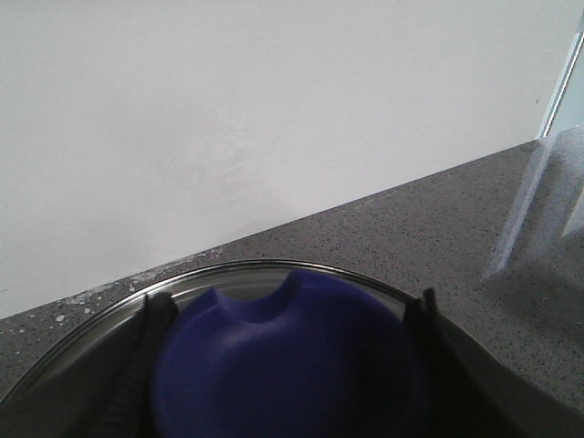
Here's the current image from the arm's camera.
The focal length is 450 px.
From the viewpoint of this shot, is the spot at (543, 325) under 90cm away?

Yes.

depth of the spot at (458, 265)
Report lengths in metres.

0.429

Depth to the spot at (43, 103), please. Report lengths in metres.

0.295

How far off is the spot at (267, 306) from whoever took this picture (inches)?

4.0

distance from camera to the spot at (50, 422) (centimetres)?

6.1

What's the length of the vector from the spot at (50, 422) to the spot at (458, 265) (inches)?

16.4

